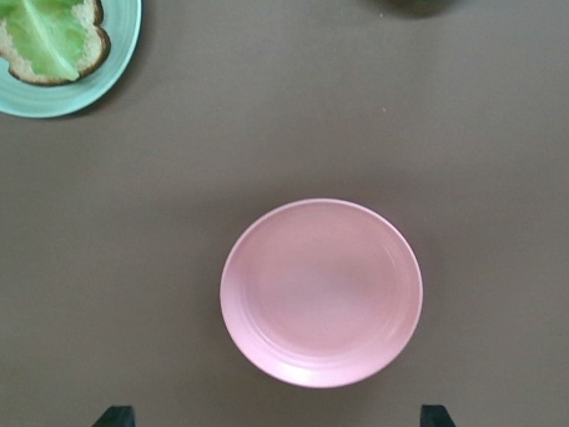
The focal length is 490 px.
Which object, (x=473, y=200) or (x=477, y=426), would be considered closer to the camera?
(x=473, y=200)

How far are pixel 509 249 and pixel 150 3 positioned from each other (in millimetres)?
412

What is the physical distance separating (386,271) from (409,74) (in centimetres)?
18.9

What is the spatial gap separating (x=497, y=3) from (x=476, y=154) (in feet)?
0.438

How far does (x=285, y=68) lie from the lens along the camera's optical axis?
446 mm

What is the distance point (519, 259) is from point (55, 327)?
0.486 metres

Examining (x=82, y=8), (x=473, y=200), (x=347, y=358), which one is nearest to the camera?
(x=82, y=8)

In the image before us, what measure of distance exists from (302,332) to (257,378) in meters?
0.074

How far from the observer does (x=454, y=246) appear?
0.476 meters

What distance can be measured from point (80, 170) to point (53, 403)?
264 mm

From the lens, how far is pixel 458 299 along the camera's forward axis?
488 millimetres

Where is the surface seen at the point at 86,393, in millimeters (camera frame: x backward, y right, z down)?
(-529, -216, 197)

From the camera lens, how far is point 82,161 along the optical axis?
18.63 inches

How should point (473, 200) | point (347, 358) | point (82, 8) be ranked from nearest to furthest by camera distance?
point (82, 8)
point (473, 200)
point (347, 358)

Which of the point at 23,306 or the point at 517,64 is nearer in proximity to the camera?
the point at 517,64

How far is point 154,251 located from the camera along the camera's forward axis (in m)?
0.491

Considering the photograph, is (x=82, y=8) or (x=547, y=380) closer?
(x=82, y=8)

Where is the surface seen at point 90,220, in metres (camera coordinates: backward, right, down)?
(-0.486, -0.191, 0.007)

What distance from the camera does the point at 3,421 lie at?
0.541m

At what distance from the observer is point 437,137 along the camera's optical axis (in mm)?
453

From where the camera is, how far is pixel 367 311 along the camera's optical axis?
493 mm

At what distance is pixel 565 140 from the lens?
1.469 ft

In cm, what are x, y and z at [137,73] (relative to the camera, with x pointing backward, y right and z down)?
(-45.3, -13.3, -12.8)
